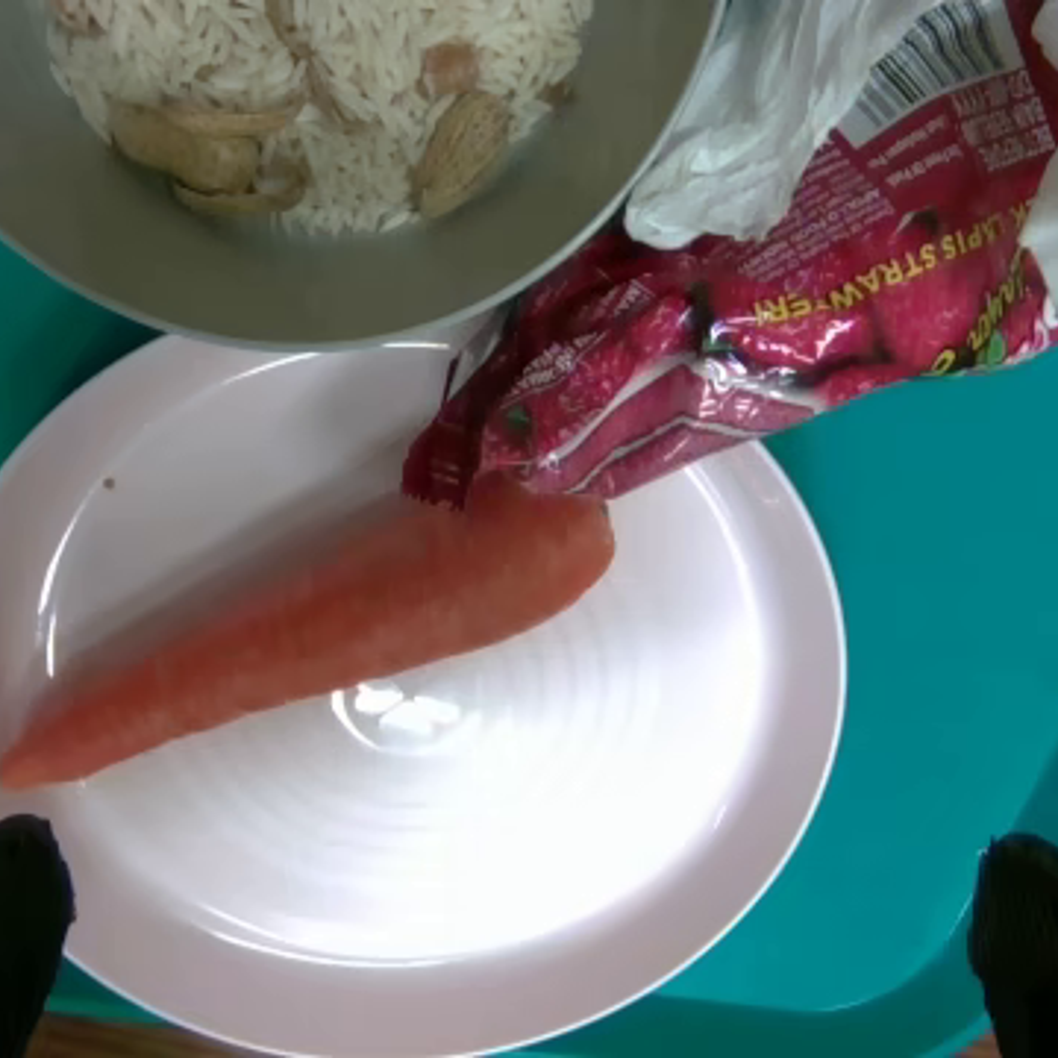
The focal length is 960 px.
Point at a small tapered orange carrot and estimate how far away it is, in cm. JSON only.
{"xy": [315, 630], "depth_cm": 17.8}
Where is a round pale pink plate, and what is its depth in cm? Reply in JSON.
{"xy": [462, 853], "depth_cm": 23.3}
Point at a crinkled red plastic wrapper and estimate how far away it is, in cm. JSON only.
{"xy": [756, 324], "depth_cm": 13.7}
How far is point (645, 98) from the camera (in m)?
0.140
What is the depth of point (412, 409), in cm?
19.0
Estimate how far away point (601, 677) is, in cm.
21.8
